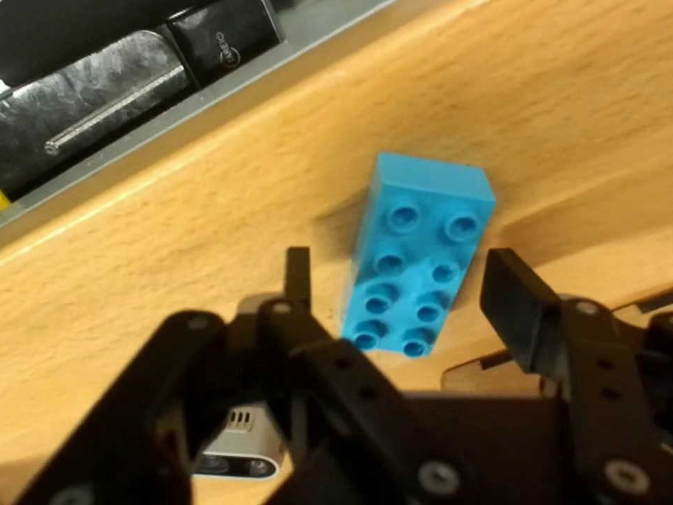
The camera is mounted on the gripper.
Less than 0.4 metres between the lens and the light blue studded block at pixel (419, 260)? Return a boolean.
true
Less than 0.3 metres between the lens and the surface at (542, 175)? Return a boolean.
true
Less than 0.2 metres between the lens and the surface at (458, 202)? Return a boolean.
true
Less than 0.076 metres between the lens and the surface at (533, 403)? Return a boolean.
false
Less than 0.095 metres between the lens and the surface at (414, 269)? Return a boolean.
false
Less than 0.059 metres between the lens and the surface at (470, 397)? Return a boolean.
false
